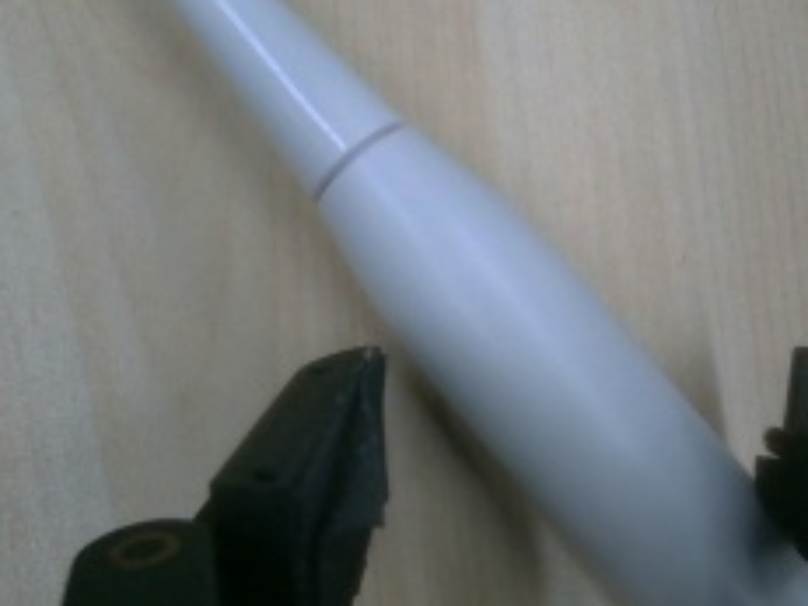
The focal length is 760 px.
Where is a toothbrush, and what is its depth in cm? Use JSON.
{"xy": [620, 464], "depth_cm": 8.4}
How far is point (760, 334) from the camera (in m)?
0.121
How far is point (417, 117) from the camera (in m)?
0.113
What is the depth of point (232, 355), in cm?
10.9
